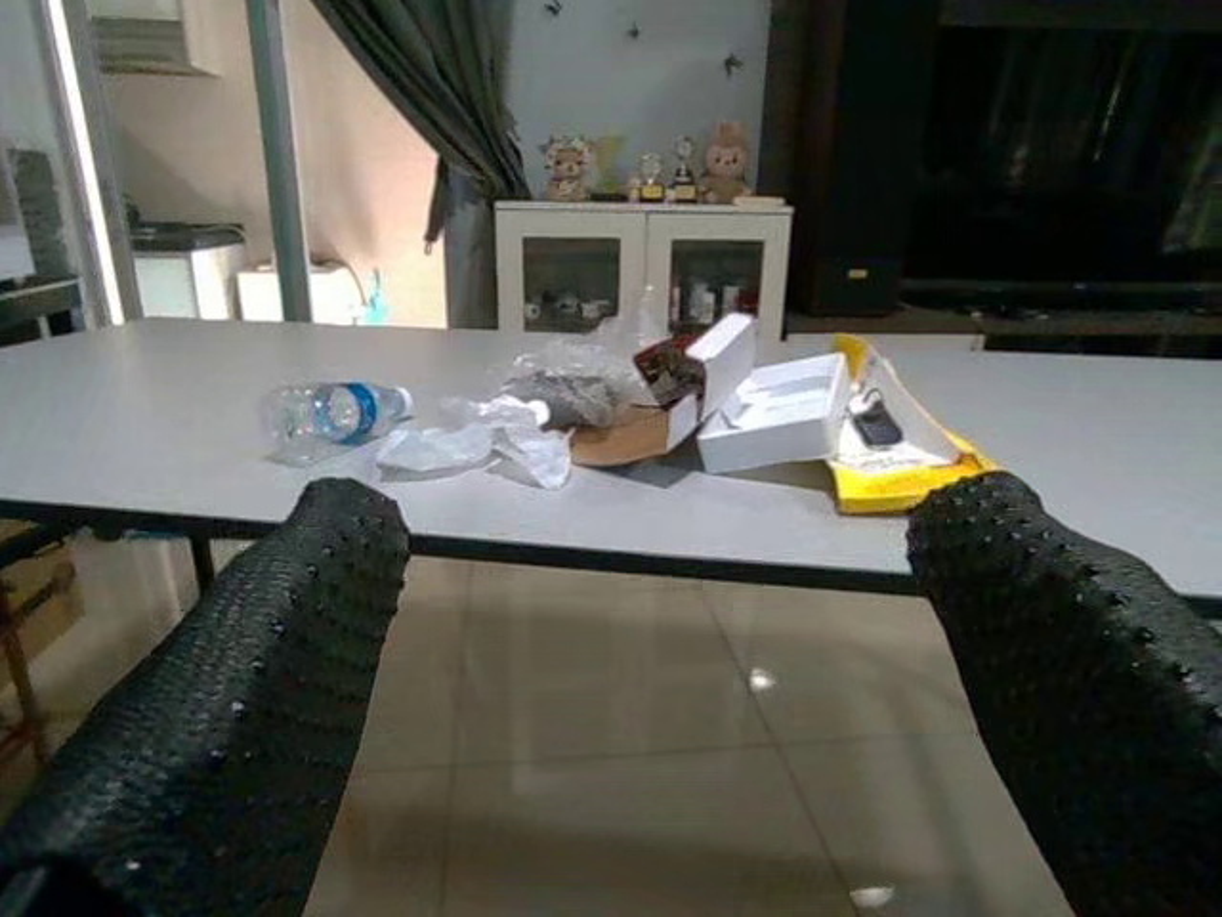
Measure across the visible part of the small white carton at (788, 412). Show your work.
Physical span ~ 10.9 cm
Edges: (701, 429), (847, 402)
Apparent span = sqrt((847 - 701)**2 + (429 - 402)**2) = 148 px
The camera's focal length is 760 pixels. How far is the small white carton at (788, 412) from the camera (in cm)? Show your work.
Distance from the camera = focal length * physical span / apparent span = 760 * 10.9 / 148 = 56.0 cm
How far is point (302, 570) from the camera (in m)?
0.073
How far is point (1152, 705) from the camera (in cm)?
6.2
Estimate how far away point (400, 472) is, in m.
0.502
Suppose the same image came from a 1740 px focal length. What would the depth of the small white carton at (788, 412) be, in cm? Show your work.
Distance from the camera = focal length * physical span / apparent span = 1740 * 10.9 / 148 = 128.1 cm
